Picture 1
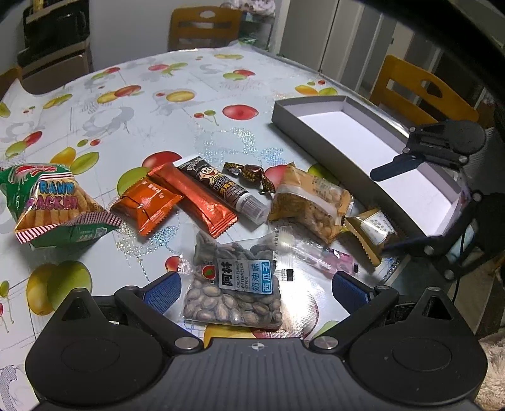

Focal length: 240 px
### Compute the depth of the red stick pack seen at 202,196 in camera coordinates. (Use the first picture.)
9.2 inches

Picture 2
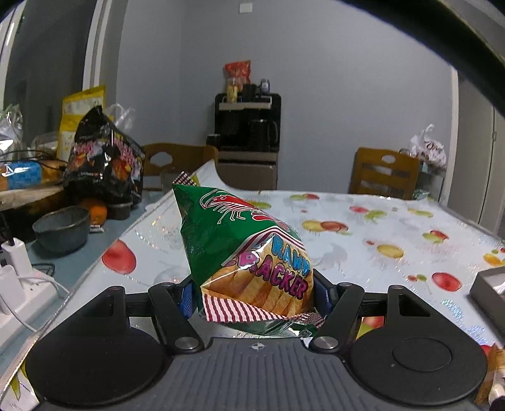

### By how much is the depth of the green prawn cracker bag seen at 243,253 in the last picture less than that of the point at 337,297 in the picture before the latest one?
1.3 inches

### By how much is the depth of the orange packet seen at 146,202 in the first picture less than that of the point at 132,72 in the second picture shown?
27.9 inches

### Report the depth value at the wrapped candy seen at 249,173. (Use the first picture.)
10.2 inches

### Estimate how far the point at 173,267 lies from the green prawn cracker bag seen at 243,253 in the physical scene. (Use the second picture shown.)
10.2 inches

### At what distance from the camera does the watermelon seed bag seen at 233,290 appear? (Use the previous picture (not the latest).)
6.9 inches

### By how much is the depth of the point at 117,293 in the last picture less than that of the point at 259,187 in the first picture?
7.3 inches

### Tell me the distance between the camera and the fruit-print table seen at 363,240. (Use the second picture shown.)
17.2 inches

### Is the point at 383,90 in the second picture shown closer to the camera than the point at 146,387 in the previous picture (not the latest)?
nope

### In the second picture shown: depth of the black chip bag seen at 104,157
15.5 inches

